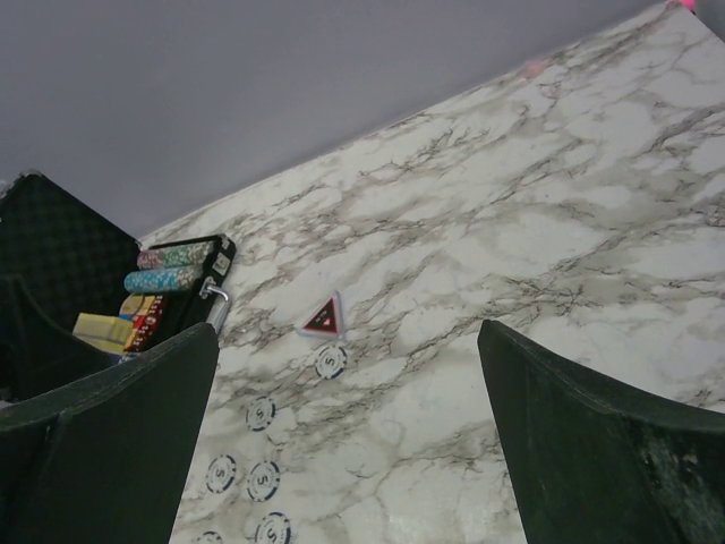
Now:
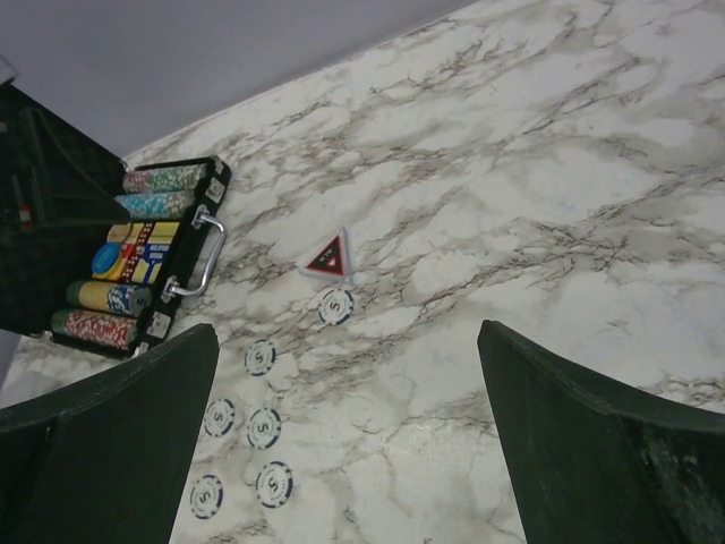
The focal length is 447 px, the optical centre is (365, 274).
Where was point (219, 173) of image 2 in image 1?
[225, 249]
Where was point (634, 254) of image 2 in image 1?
[590, 299]
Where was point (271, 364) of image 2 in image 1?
[271, 419]
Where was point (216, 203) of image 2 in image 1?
[222, 275]
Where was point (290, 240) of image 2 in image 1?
[289, 305]
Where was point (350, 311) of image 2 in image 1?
[344, 365]
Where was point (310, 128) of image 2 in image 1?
[307, 207]
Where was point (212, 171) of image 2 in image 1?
[219, 247]
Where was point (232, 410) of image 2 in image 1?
[234, 466]
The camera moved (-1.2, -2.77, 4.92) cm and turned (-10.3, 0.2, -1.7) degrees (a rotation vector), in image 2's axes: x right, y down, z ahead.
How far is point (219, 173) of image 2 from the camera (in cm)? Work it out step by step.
Match in image 1: (225, 249)
Lens distortion: small
Without the rotation = (225, 249) rotated by (10.3, -0.2, 1.7) degrees = (221, 162)
Parallax in y = 162 − 173 = -11 px
Pixels from centre = 162 − 274 = -112 px
Depth = (focal length × move down − pixels from centre × move ahead) / parallax = (447 × (-2.77) − (-112) × 4.92) / (-11) = (-1238.19 − (-551.04)) / (-11) = -687.15 / (-11) = 62.5 cm
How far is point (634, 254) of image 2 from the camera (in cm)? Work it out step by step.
Match in image 1: (590, 299)
Lens distortion: small
Without the rotation = (590, 299) rotated by (10.3, -0.2, 1.7) degrees = (589, 225)
Parallax in x = 589 − 634 = -45 px
Pixels from centre = 589 − 365 = 224 px
Depth = (focal length × move right − pixels from centre × move ahead) / parallax = (447 × (-1.2) − 224 × 4.92) / (-45) = (-536.4 − 1102.08) / (-45) = -1638.48 / (-45) = 36.4 cm
